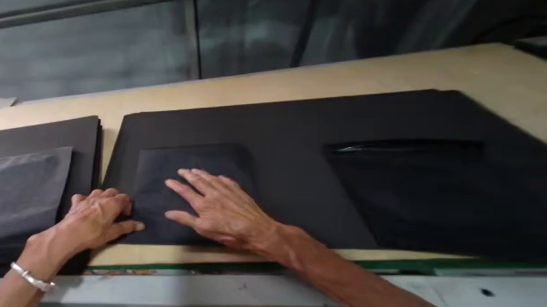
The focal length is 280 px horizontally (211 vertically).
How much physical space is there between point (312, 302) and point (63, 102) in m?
0.77

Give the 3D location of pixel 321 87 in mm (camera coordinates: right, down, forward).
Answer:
(81, -173, 692)

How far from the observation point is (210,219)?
328 mm

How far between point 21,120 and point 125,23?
45.11 inches

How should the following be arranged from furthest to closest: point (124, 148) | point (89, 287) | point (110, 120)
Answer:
point (110, 120), point (124, 148), point (89, 287)

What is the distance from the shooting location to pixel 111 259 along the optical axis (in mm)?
311

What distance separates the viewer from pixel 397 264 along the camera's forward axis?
1.256ft

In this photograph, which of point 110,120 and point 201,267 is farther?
point 110,120

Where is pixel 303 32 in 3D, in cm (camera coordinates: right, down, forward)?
(8.3, -56.1, 119.8)

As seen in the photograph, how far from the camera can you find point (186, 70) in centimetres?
150.4

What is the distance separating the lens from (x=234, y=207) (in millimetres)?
341

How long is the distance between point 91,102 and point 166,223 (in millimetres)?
519

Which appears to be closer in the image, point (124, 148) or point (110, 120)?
point (124, 148)

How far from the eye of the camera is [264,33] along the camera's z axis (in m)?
1.64

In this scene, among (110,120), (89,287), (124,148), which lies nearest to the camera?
(89,287)

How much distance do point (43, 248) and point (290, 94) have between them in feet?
1.90

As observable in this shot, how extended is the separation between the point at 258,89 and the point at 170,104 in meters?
0.19

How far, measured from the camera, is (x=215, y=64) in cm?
160.9

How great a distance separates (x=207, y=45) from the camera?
4.998 ft

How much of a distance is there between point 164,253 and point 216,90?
507 millimetres

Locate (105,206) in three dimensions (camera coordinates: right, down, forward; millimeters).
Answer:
(-182, 83, 288)

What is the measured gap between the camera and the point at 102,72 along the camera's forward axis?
1475 mm
